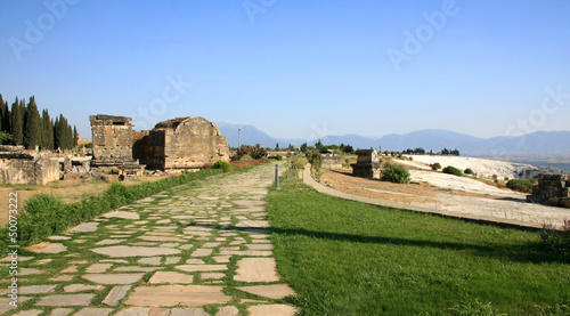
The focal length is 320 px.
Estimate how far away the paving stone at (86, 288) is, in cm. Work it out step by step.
Edge pixels: (63, 290), (104, 286)
Physical size ≈ 39.7 cm
Size in pixels = √((104 − 63)² + (290 − 286)²) = 41 px
Distance from the camera = focal length × physical size / size in pixels = 320 × 39.7 / 41 = 309.9 cm
